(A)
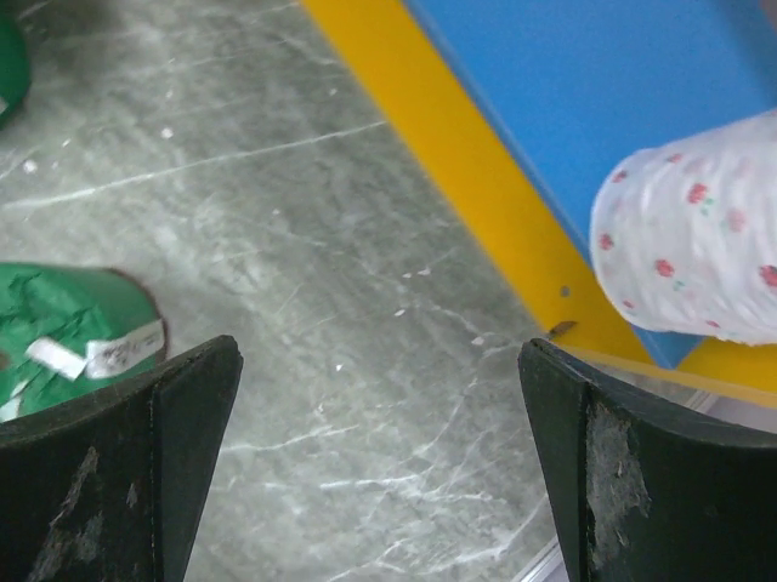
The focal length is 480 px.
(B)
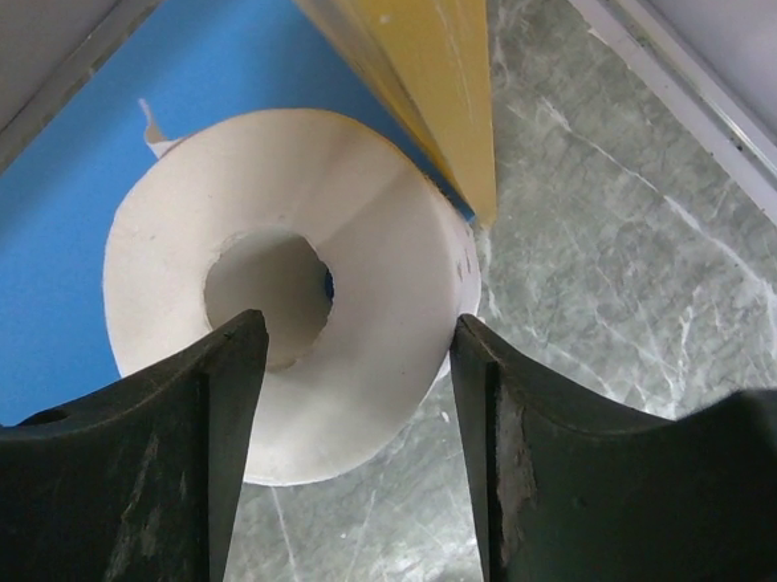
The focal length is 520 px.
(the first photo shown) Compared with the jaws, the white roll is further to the right in the image.
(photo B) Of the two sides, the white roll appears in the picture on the left.
